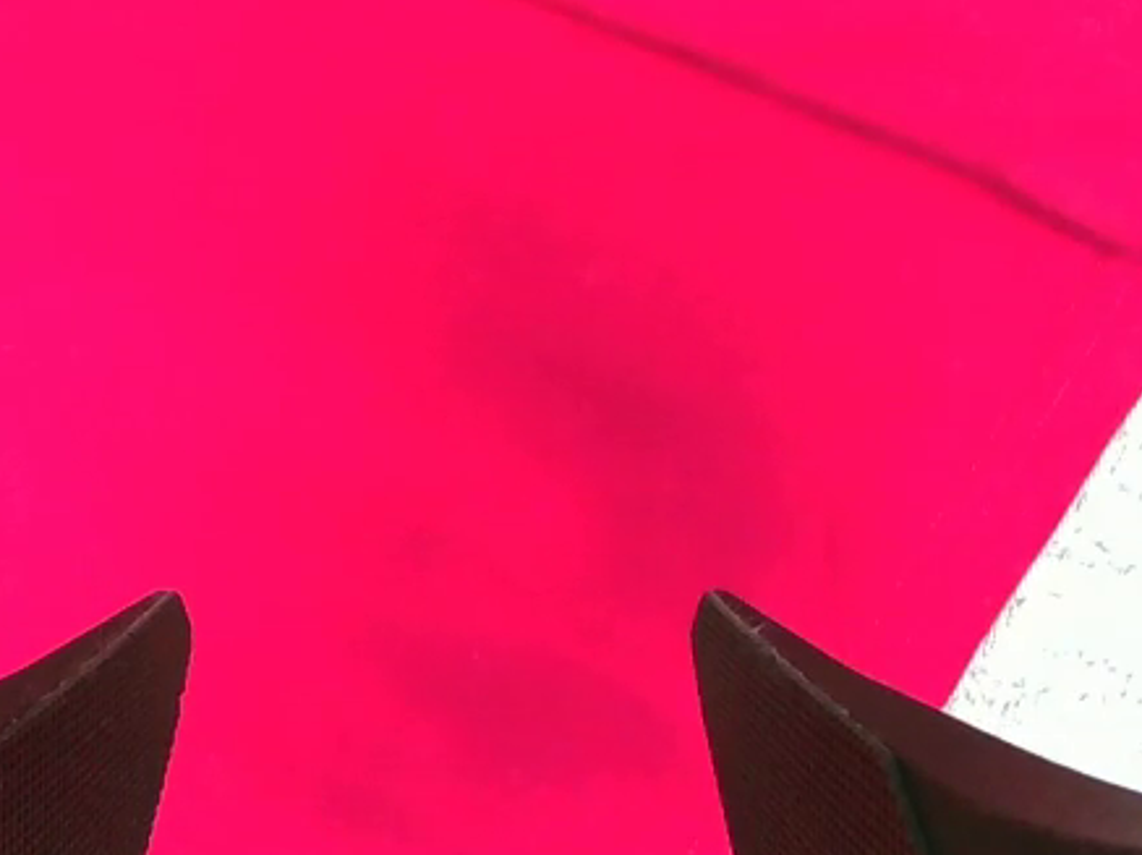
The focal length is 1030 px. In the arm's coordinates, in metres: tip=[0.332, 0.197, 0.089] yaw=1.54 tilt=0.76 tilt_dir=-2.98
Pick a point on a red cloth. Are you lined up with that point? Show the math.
Red cloth: pixel (108, 223)
Spot straight below the gripper: (502, 529)
Gap right in the image ≈ -0.087 m
Gap up in the image ≈ 0.065 m
Image right, in the arm's axes = (cos(yaw), sin(yaw)) = (cos(1.54), sin(1.54)) = (0.031, 1.000)
Image up, in the arm's axes = (-sin(yaw), cos(yaw)) = (-1.000, 0.031)
Move = gap right × image right + gap up × image up = -0.087 × (0.031, 1.000) + 0.065 × (-1.000, 0.031) = (-0.068, -0.085) m
New position = tip + move = (0.332, 0.197) + (-0.068, -0.085) = (0.264, 0.112) m
Length of the move = √((-0.068)² + (-0.085)²) = 0.109 m
Lined up (within 0.02 m)? 0.109 ≥ 0.02, so no
